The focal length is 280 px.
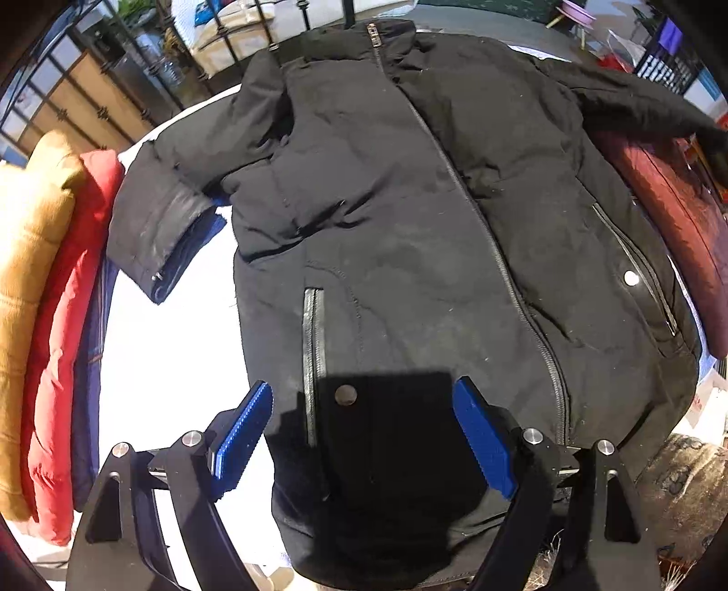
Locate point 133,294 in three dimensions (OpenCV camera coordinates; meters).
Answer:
(-0.286, -0.012, 0.261)

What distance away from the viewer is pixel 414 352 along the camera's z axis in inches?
7.23

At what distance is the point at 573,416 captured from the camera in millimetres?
148

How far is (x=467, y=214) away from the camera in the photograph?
209mm

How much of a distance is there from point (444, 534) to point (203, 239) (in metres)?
0.354

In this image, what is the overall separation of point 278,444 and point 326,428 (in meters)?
0.039

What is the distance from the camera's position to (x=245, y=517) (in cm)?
19.3

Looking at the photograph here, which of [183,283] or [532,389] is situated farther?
[183,283]

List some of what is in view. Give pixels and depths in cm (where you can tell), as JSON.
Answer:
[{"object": "white-covered table", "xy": [182, 355], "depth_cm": 23.8}, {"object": "black iron railing", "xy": [154, 70]}, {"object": "black padded zip-front jacket", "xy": [410, 218], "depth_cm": 21.0}]

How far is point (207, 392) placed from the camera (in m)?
0.227

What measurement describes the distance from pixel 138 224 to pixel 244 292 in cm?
17.0

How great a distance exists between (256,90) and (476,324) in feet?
0.976

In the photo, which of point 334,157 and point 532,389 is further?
point 334,157

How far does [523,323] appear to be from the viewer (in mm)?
179

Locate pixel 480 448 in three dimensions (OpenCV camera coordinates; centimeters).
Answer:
(4.1, 5.0, 8.1)

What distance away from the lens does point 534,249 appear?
18.4 cm

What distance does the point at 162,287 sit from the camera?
0.245 metres

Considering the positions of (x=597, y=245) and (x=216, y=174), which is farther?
(x=216, y=174)
